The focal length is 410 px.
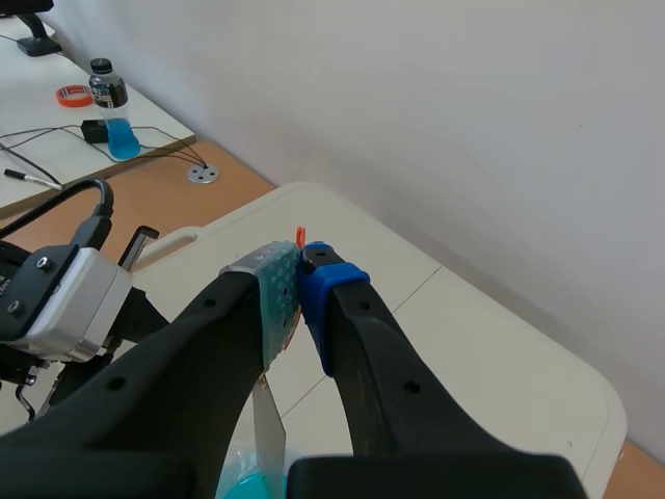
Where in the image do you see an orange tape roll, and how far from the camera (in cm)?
(73, 96), 111.1 cm

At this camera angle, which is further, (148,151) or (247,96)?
(148,151)

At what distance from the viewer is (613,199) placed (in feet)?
1.672

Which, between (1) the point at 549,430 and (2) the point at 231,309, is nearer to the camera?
(2) the point at 231,309

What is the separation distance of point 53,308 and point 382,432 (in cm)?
15.5

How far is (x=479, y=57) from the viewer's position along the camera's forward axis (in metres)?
0.534

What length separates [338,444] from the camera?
1.295 feet

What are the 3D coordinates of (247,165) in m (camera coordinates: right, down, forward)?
(-0.228, -0.204, 1.022)

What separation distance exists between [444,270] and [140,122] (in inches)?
36.48

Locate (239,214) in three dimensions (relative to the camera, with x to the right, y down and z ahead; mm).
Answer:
(-144, -47, 591)

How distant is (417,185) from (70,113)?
37.64 inches

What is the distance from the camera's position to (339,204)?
634 mm

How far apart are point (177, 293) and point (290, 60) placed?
0.498 m

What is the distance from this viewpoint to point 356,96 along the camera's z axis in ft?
2.283

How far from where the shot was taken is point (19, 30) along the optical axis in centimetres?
133.5

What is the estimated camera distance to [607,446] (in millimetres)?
425

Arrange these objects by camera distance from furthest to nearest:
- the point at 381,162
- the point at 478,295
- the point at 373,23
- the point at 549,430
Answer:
1. the point at 381,162
2. the point at 373,23
3. the point at 478,295
4. the point at 549,430

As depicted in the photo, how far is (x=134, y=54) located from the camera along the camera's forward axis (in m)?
1.128
